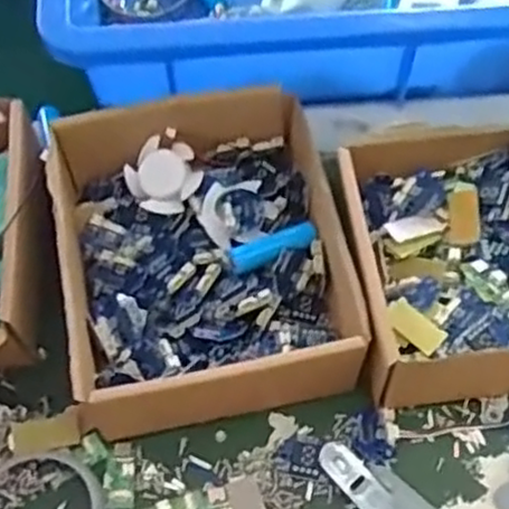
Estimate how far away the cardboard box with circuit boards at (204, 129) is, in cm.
39.8
